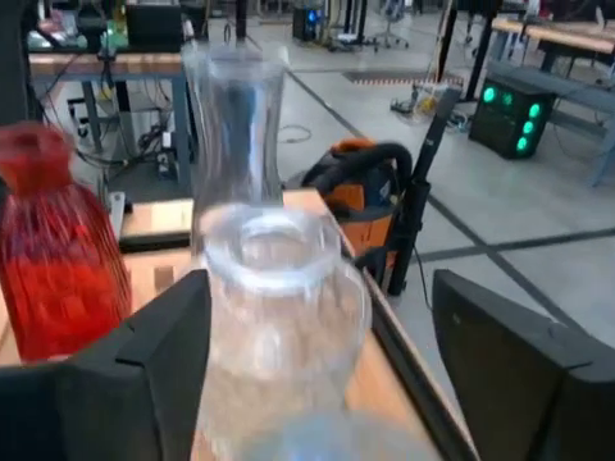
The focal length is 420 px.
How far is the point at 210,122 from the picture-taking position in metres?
0.176

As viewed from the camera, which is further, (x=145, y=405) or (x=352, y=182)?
(x=352, y=182)

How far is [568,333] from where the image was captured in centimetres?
7.4

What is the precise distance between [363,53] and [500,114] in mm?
2892

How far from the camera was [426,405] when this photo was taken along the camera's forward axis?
0.380 m

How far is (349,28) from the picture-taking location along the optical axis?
584.8 centimetres

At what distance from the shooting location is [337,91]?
4.256 meters

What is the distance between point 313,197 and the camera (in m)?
0.708

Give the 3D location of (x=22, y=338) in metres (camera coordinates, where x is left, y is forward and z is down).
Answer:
(0.140, 0.194, 0.053)

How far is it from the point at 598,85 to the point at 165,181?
10.078 ft

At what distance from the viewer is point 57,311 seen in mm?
192

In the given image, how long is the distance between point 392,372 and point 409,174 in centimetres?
126.2

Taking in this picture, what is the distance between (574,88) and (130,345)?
146.58 inches

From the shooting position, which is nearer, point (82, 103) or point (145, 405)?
point (145, 405)

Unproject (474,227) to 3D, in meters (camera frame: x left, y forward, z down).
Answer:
(-0.891, 2.279, -0.018)

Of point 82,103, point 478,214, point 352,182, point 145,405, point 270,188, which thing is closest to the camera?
point 145,405

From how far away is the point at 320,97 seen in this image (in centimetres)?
405.9
